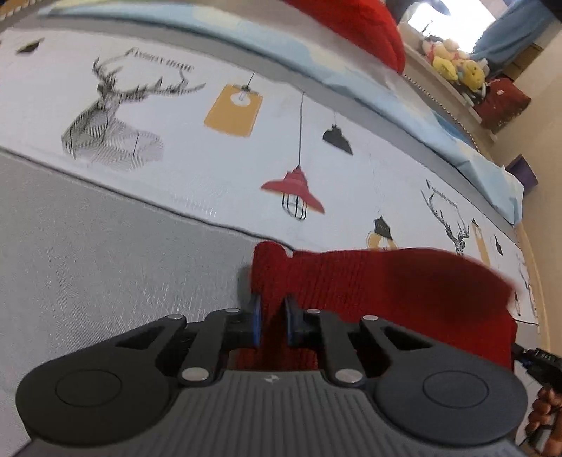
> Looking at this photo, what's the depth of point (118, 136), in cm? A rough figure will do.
Estimated at 23 centimeters.
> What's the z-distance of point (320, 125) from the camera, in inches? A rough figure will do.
About 16 inches.
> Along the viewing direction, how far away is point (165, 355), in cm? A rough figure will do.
It's roughly 7 centimeters from the lens.
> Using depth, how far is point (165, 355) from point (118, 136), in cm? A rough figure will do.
The distance is about 25 centimeters.
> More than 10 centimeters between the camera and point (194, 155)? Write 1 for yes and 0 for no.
1
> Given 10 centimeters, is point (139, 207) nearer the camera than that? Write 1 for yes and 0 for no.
0
